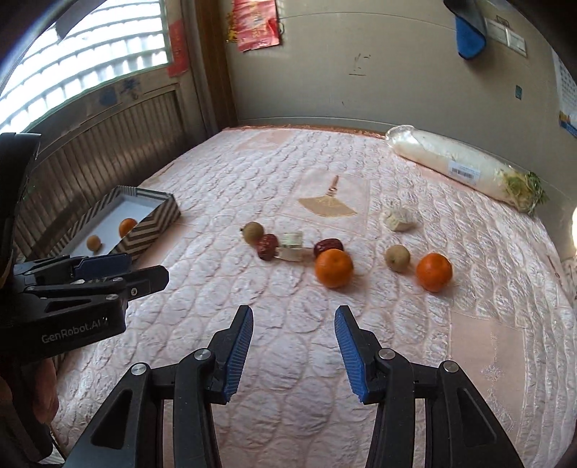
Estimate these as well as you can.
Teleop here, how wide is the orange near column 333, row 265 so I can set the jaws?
31 millimeters.
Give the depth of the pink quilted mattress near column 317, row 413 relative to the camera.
118 millimeters.
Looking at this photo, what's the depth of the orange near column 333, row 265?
173 millimeters.
